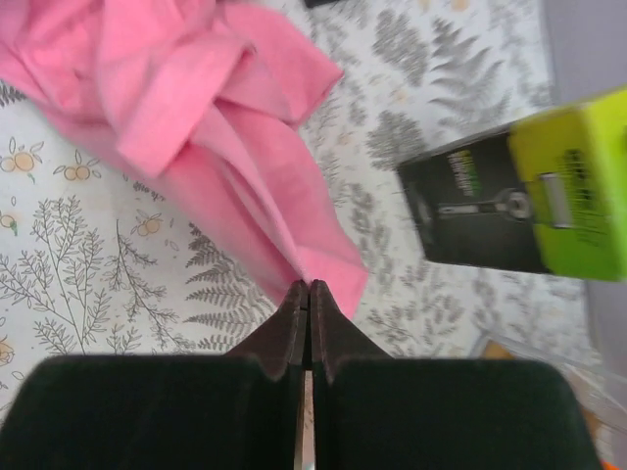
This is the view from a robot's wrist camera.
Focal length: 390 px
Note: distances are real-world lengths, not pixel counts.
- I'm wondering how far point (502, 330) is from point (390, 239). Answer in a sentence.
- Measured point to point, point (390, 239) and point (502, 330) are 164 millimeters apart.
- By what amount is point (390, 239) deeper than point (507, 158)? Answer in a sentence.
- Point (390, 239) is farther from the camera than point (507, 158) by 119 millimeters.
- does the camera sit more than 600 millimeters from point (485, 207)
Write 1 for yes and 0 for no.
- 0
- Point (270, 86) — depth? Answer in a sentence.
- Point (270, 86) is at a depth of 272 millimeters.
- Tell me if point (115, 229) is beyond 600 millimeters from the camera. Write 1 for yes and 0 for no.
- 0
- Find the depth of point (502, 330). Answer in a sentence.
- The distance between the camera and point (502, 330) comes out to 401 millimeters.
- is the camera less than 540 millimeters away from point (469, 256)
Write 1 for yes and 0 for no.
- 1
